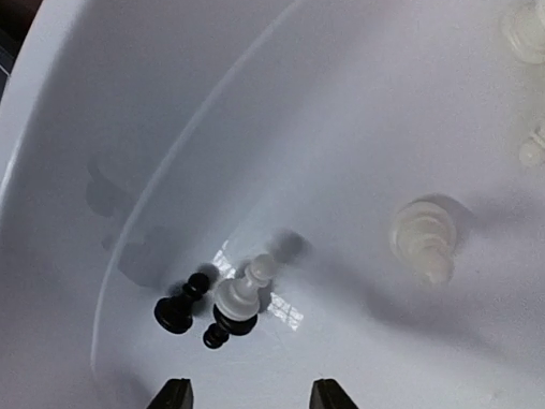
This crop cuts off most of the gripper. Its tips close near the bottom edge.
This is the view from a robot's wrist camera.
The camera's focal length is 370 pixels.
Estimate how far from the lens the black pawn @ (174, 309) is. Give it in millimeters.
129 millimetres

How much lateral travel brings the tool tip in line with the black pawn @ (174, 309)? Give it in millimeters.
28 millimetres to the left

